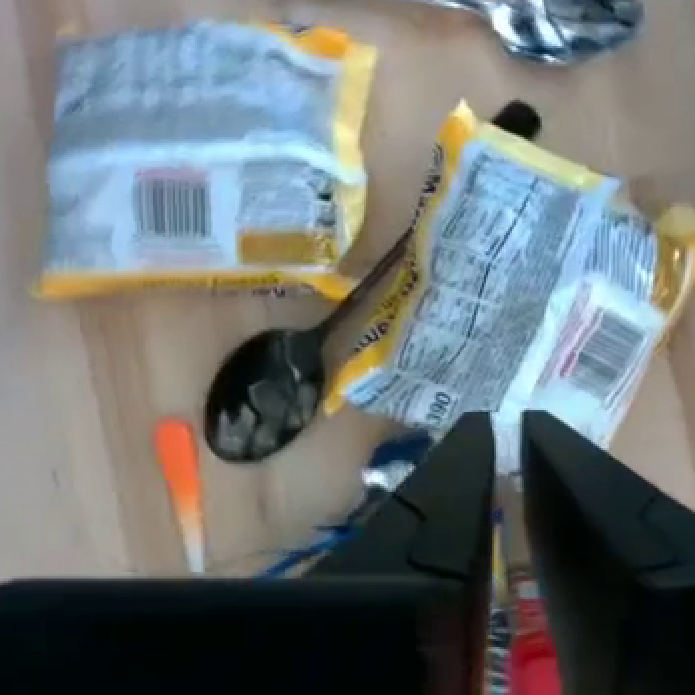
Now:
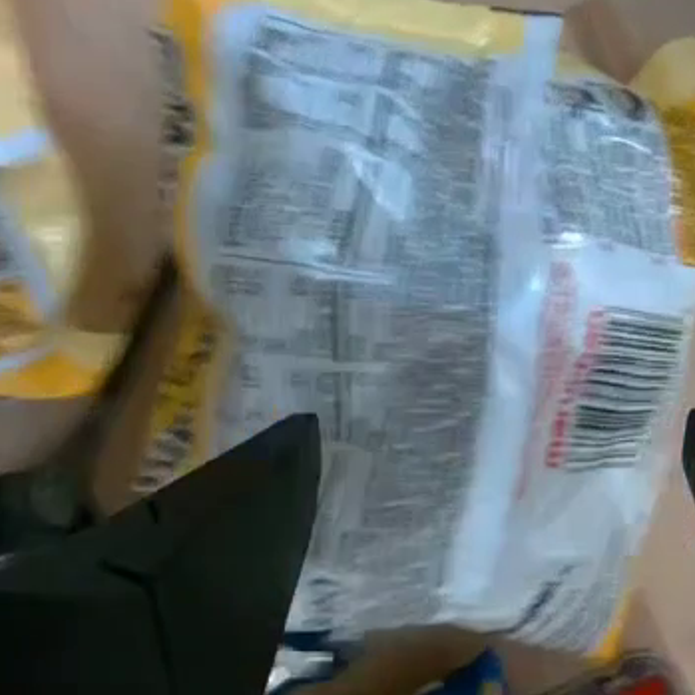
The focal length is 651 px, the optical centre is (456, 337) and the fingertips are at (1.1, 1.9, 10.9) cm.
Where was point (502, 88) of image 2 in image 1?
[583, 205]
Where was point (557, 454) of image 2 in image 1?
[566, 371]
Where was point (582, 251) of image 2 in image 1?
[599, 280]
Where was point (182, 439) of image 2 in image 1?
[381, 331]
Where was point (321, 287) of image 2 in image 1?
[481, 263]
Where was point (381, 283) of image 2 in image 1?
[506, 269]
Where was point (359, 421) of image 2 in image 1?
[479, 327]
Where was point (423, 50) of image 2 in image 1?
[551, 179]
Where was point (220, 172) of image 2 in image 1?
[447, 207]
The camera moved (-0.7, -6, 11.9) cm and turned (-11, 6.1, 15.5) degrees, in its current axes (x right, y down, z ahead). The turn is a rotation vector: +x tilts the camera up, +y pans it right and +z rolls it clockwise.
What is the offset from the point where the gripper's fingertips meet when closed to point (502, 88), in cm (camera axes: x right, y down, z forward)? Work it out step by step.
In image 1: (583, 205)
Lens distortion: small
With the camera's turn undone = (583, 205) rotated by (11, -6.1, -15.5) degrees = (460, 50)
Shift in x = 460 - 502 = -42 px
Pixels from centre = 460 - 456 = 4 px
Depth = (focal length * move right - pixels from centre * move ahead) / shift = (651 * (-0.7) - 4 * 11.9) / (-42) = (-455.7 - 47.6) / (-42) = -503.3 / (-42) = 12.0 cm
Right of the camera = (x - centre x) * depth / focal length = (502 - 456) * 12.0 / 651 = 0.8 cm
Down from the camera = (y - centre y) * depth / focal length = (88 - 337) * 12.0 / 651 = -4.6 cm
From the fingertips = (right, down, depth) - fingertips = (0.8, -4.6, 12.0) - (1.1, 1.9, 10.9) = (-0.3, -6.5, 1.1) cm
Would closing now pinch that exact spot? no
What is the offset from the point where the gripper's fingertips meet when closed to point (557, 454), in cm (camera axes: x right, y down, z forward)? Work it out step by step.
In image 1: (566, 371)
Lens distortion: small
With the camera's turn undone = (566, 371) rotated by (11, -6.1, -15.5) degrees = (485, 226)
Shift in y = 226 - 454 = -228 px
Pixels from centre = 226 - 337 = -111 px
Depth = (focal length * move down - pixels from centre * move ahead) / shift = (651 * (-6) - (-111) * 11.9) / (-228) = (-3906 - (-1320.9)) / (-228) = -2585.1 / (-228) = 11.3 cm
Right of the camera = (x - centre x) * depth / focal length = (557 - 456) * 11.3 / 651 = 1.8 cm
Down from the camera = (y - centre y) * depth / focal length = (454 - 337) * 11.3 / 651 = 2.0 cm
From the fingertips = (right, down, depth) - fingertips = (1.8, 2.0, 11.3) - (1.1, 1.9, 10.9) = (0.7, 0.1, 0.4) cm
Would closing now pinch that exact spot? yes
